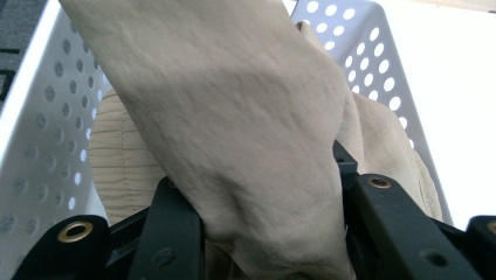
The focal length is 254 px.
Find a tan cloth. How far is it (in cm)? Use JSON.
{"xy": [234, 134], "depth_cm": 6.4}
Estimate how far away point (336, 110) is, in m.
0.073
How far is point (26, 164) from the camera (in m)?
0.108
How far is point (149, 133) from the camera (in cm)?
6.3
